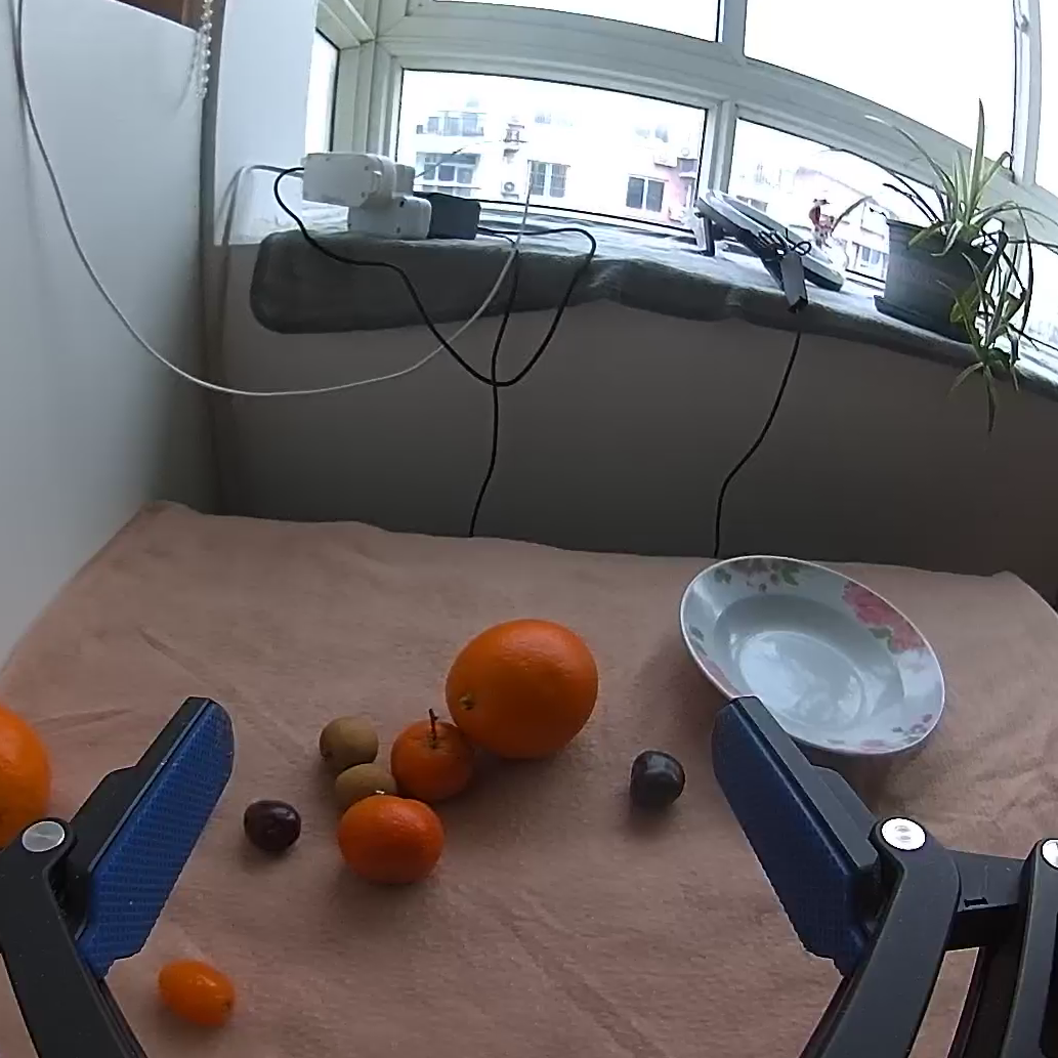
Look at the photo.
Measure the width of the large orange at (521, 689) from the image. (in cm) 6.8 cm
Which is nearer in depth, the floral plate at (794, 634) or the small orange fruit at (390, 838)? the small orange fruit
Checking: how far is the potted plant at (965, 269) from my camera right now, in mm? 450 mm
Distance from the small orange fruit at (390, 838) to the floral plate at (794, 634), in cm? 29.5 cm
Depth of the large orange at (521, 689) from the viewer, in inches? 10.3 in
